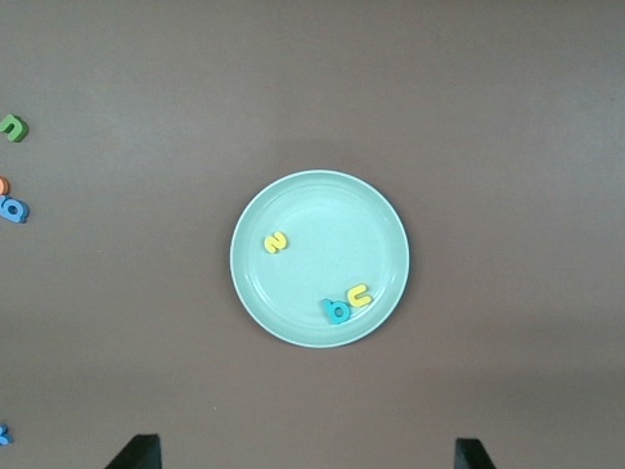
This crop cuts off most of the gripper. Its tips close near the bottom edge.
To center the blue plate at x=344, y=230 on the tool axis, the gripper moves 0.01 m to the right and 0.05 m up.
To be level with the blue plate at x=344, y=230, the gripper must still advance 0.41 m.
